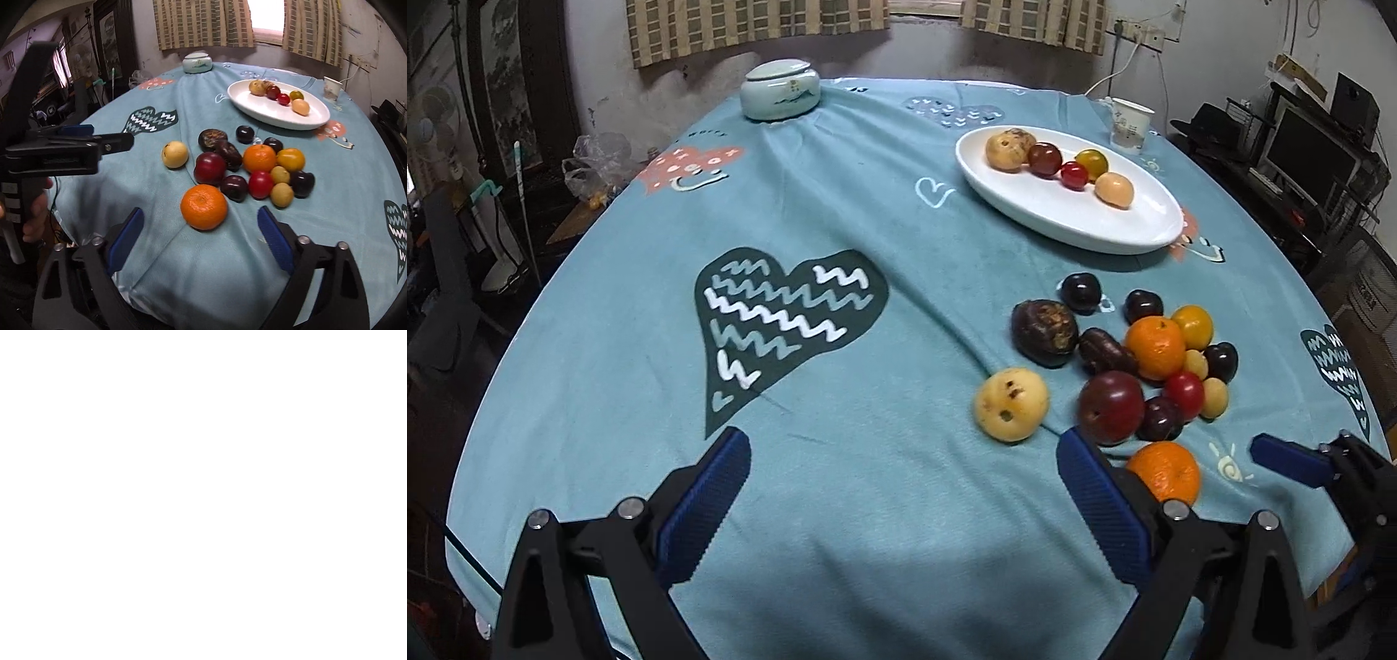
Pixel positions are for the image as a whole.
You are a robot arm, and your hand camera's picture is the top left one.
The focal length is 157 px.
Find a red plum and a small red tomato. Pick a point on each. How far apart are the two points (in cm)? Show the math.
Red plum: at (210, 169), depth ≈ 17.6 cm
Small red tomato: at (283, 99), depth ≈ 31.6 cm
Offset across the image ≈ 24.9 cm
Depth offset = 31.6 - 17.6 = 14.0 cm
Distance = √(offset across the image² + depth offset²) = √(24.9² + 14.0²) = 28.6 cm
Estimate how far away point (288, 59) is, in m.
0.84
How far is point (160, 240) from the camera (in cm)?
14.4
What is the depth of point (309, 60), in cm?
74.2
